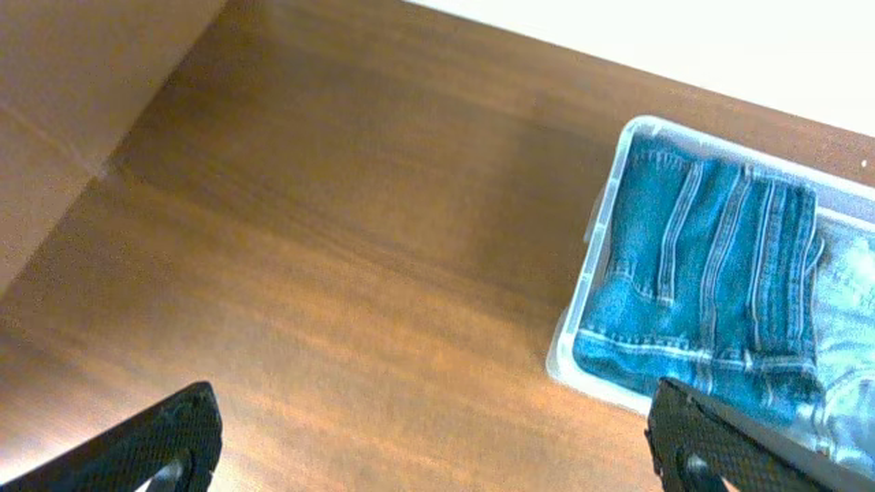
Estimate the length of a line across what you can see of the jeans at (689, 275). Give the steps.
True size ≈ 18.7 cm
Edge pixels: (610, 253), (811, 311)
Apparent size = √((811 - 610)² + (311 - 253)²) = 209 px
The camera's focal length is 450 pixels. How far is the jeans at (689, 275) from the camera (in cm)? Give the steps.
Depth = focal length · true size / apparent size = 450 · 18.7 / 209 = 40.3 cm
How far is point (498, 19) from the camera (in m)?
0.665
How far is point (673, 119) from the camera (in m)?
0.611
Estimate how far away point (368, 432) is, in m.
0.457
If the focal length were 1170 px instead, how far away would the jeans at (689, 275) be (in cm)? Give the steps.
Depth = focal length · true size / apparent size = 1170 · 18.7 / 209 = 104.7 cm
